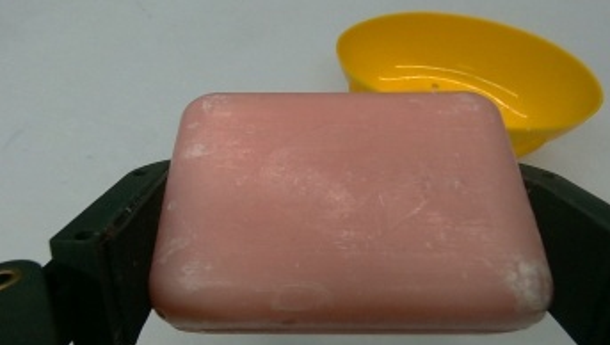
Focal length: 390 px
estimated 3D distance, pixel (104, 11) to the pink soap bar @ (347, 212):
37.8 centimetres
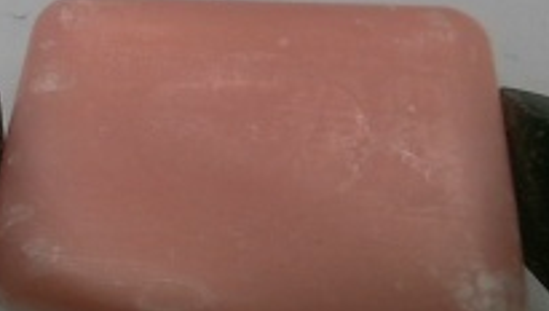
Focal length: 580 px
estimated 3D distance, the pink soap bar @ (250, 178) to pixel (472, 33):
3.9 centimetres
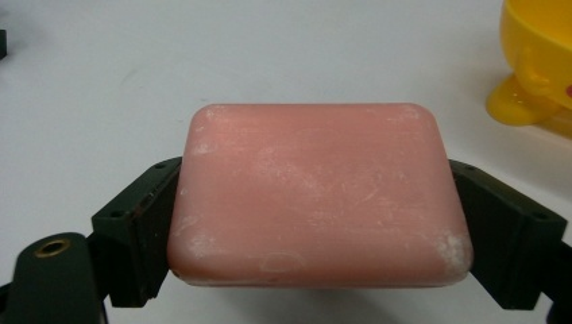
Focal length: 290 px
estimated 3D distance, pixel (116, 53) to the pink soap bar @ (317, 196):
24.6 centimetres
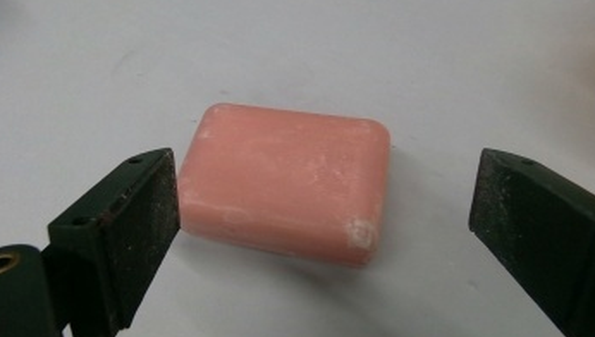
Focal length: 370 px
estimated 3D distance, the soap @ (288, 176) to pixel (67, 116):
14.0 centimetres
